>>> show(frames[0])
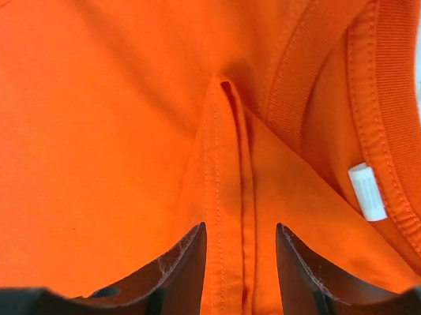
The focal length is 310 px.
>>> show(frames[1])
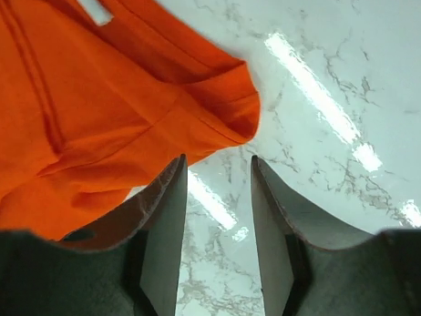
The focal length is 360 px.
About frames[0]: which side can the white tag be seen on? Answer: right
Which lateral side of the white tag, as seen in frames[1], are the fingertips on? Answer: right
